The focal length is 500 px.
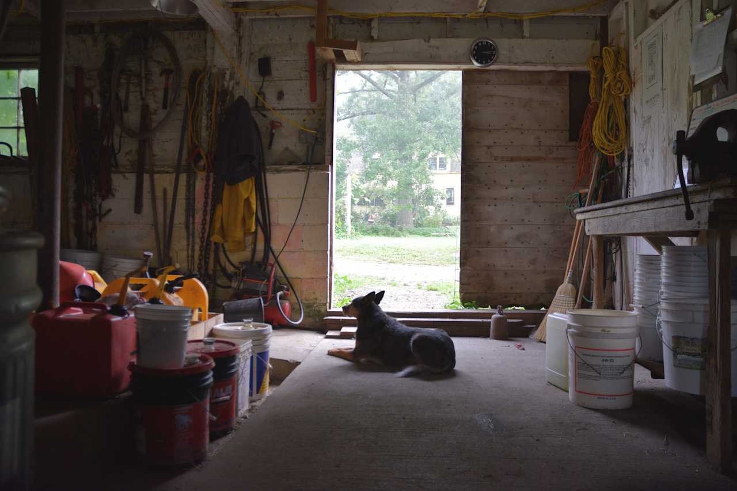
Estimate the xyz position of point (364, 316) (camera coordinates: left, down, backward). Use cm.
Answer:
(3, 55, -389)

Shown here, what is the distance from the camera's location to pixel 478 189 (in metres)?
5.66

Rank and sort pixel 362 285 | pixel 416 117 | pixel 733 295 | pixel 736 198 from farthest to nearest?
pixel 416 117
pixel 362 285
pixel 733 295
pixel 736 198

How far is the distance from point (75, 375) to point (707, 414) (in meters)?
2.75

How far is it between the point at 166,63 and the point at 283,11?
1.45 metres

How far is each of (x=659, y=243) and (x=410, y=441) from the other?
2.46m

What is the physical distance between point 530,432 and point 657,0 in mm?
4099

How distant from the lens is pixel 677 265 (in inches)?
97.9

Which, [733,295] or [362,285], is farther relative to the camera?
[362,285]

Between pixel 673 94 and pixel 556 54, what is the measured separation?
1.65 meters

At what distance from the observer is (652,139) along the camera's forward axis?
4461 mm

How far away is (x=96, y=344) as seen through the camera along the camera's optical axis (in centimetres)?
228

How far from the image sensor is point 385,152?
1672cm

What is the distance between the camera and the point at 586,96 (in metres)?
5.58

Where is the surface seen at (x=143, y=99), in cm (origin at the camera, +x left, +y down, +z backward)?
(252, -163, -561)

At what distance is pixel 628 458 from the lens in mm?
2123

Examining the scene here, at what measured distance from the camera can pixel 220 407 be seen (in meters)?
2.58

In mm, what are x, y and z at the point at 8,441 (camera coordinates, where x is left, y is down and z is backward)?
(988, 539, -1376)

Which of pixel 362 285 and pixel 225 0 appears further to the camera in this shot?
pixel 362 285

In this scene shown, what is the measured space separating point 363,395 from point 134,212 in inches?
151

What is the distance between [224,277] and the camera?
5543 millimetres

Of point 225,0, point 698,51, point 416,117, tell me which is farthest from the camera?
point 416,117

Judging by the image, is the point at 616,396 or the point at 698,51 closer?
the point at 616,396
